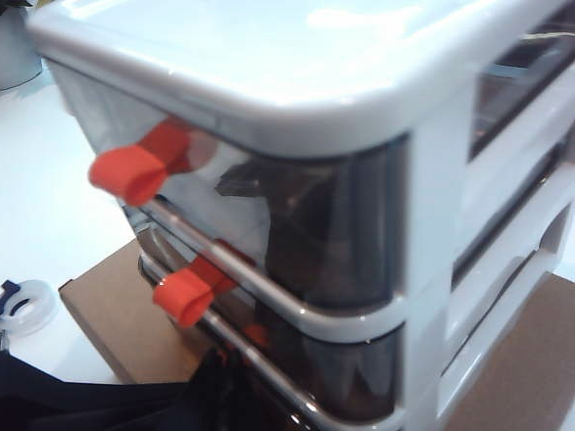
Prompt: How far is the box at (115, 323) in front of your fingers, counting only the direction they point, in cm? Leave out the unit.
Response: 10.3

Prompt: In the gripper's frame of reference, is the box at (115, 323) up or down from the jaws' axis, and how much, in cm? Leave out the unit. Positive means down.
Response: 10.1

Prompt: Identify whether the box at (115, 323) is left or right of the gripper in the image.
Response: left

